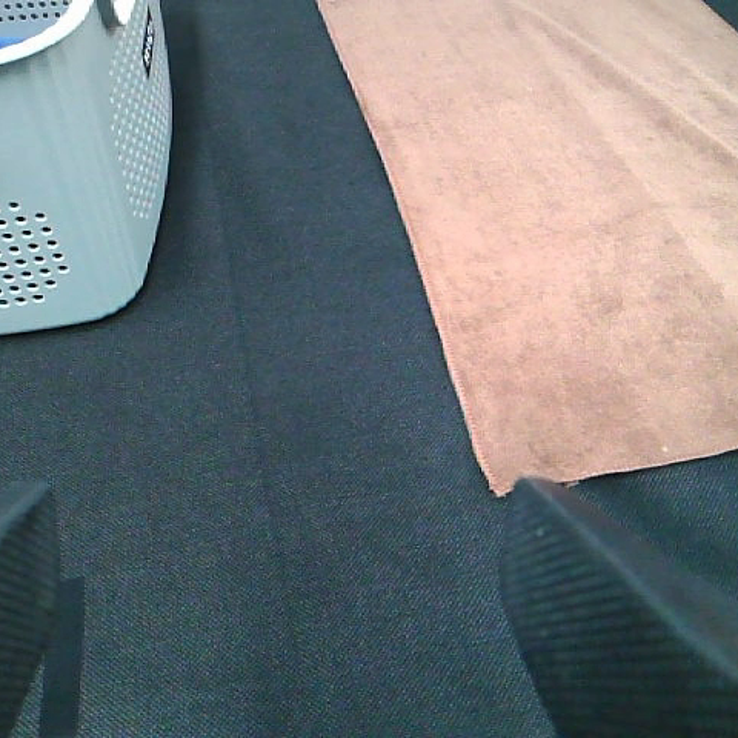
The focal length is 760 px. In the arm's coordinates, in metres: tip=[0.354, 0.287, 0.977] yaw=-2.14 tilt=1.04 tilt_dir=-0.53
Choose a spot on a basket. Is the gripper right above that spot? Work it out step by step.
Basket: at (29, 237)
Spot straight below the gripper: below the picture
Gap right in the picture ~ -0.135 m
Gap up in the picture ~ 0.238 m
Picture right, in the arm's axes = (cos(yaw), sin(yaw)) = (cos(-2.14), sin(-2.14)) = (-0.539, -0.842)
Picture up, in the arm's axes = (-sin(yaw), cos(yaw)) = (0.842, -0.539)
Move = gap right * picture right + gap up * picture up = -0.135 * (-0.539, -0.842) + 0.238 * (0.842, -0.539) = (0.273, -0.015) m
Goal = tip + move = (0.354, 0.287) + (0.273, -0.015) = (0.627, 0.272) m
Length of the move = sqrt(0.273**2 + (-0.015)**2) = 0.273 m
Lined up (within 0.02 m)? 0.273 >= 0.02, so no
